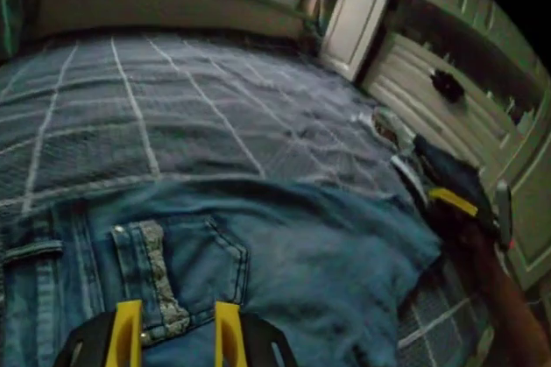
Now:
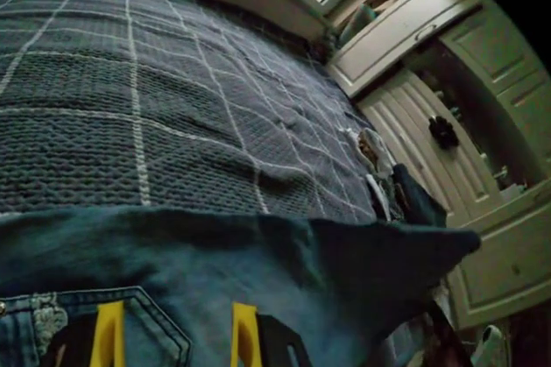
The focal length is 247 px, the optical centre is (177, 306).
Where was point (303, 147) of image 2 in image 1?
[320, 151]
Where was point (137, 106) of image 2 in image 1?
[155, 163]
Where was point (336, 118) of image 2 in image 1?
[346, 108]
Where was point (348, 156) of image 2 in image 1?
[368, 144]
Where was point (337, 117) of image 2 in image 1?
[346, 107]
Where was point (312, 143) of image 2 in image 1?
[328, 143]
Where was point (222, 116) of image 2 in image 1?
[234, 147]
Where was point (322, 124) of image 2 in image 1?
[334, 120]
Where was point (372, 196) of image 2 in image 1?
[403, 178]
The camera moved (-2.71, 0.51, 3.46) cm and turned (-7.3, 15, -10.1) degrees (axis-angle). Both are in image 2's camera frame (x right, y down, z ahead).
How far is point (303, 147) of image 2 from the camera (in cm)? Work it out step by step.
In image 1: (320, 151)
Lens distortion: too large to triangulate
Depth ≈ 64.5 cm
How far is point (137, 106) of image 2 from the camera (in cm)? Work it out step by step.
In image 1: (155, 163)
Lens distortion: too large to triangulate
Depth ≈ 35.5 cm
